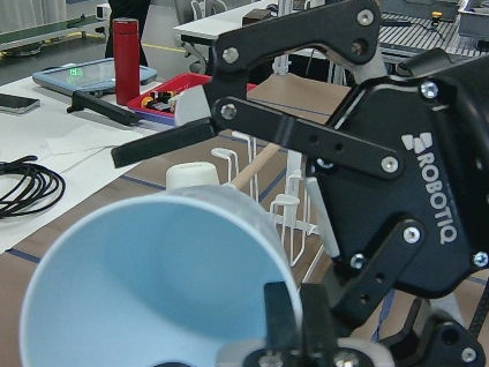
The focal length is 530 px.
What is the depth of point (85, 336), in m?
0.17
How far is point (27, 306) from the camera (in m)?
0.15
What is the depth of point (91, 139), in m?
1.21
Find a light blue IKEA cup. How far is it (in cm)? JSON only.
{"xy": [155, 281], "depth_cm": 20.4}
